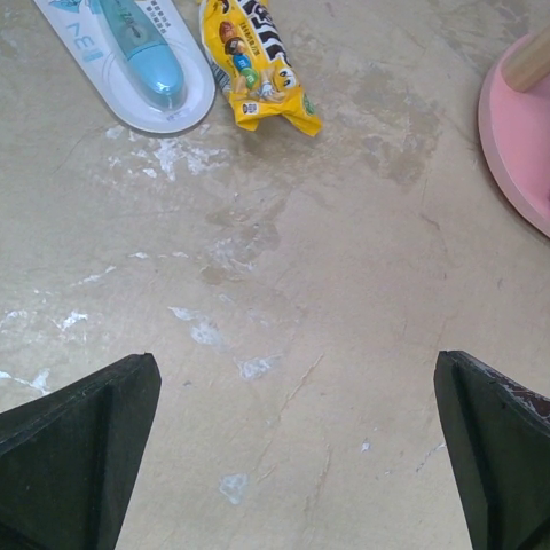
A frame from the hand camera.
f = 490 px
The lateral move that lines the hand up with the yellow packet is 3.3 cm left.
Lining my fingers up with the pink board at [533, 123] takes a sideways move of 16.5 cm right.
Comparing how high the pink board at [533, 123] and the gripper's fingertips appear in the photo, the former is higher.
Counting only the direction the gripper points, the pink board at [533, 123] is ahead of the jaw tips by 25.1 cm.
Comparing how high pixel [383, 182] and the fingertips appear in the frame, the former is higher.
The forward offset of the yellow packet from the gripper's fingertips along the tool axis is 21.6 cm.
